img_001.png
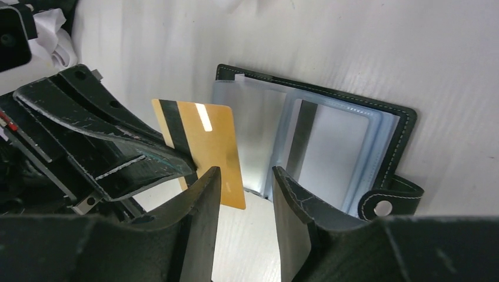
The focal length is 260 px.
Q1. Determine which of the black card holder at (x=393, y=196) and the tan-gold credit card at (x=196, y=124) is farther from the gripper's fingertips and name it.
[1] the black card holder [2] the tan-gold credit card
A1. 1

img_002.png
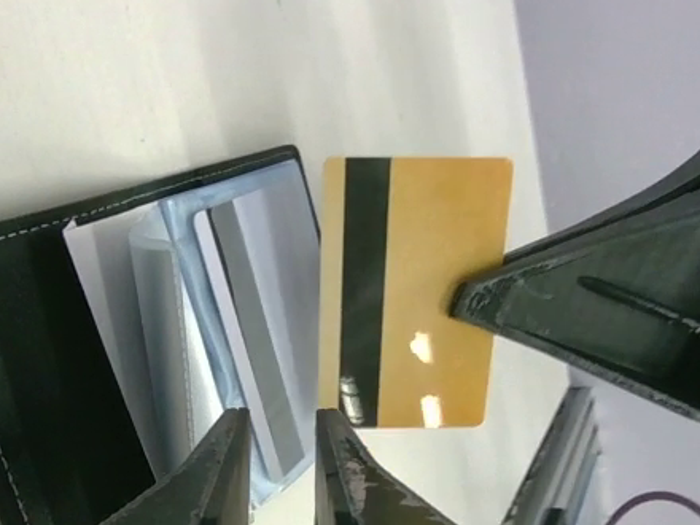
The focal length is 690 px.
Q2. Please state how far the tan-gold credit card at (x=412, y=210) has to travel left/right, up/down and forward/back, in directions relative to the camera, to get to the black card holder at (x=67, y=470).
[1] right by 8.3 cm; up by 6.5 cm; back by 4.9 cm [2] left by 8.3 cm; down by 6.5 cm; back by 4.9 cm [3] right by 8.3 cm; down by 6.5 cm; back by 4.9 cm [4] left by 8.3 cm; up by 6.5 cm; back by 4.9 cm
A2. 2

